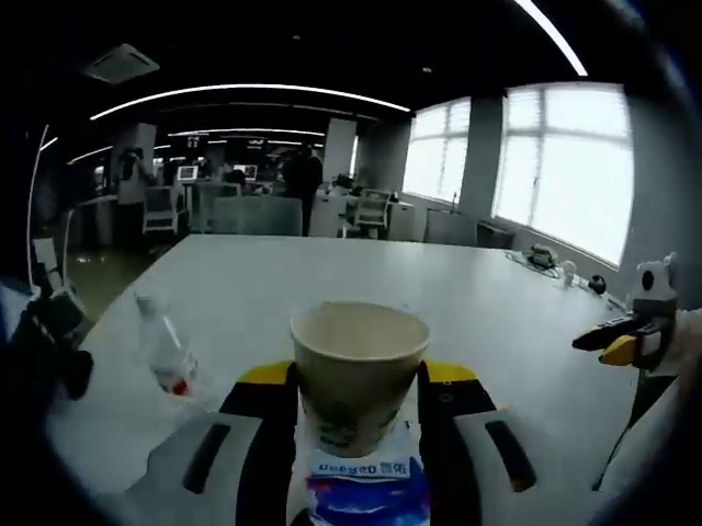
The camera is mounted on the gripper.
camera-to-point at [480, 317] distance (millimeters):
518
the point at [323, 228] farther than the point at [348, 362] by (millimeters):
3094
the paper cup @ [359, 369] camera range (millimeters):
78
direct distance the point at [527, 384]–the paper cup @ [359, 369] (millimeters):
419
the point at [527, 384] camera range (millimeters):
293
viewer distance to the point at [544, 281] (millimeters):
876
